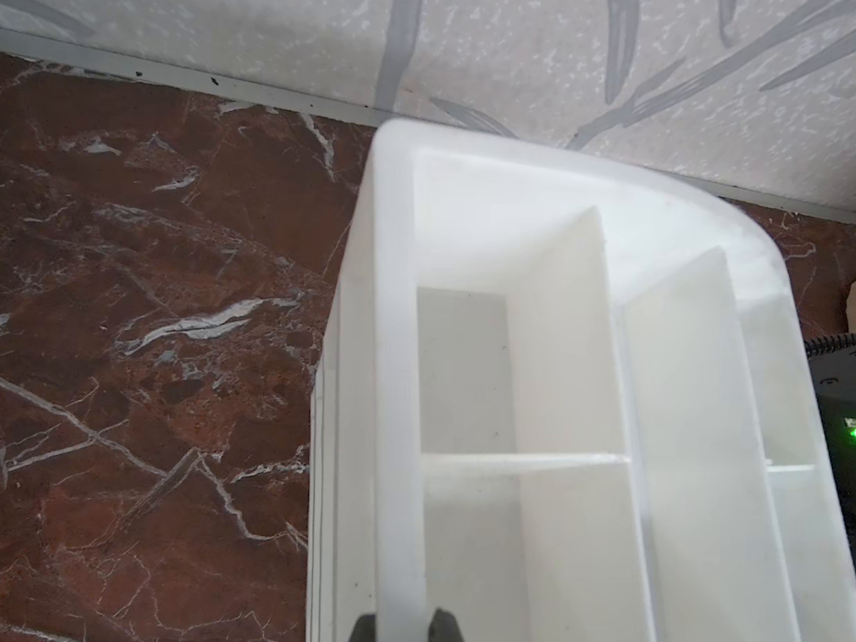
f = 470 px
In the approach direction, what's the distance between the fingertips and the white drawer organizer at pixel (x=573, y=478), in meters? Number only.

0.040

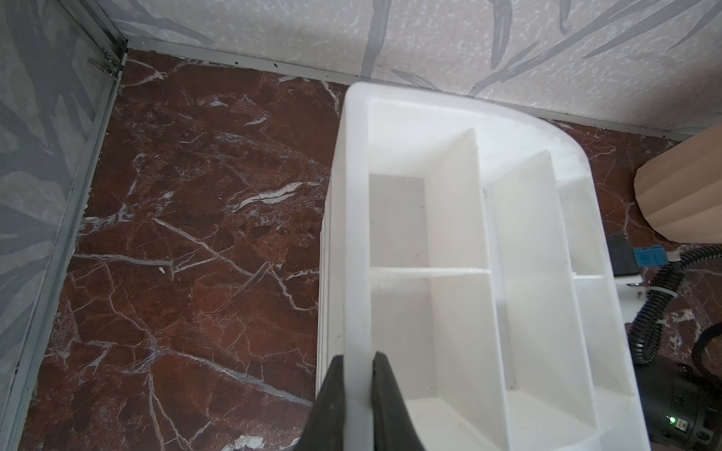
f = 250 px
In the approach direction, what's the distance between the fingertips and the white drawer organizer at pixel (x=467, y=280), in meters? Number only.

0.038

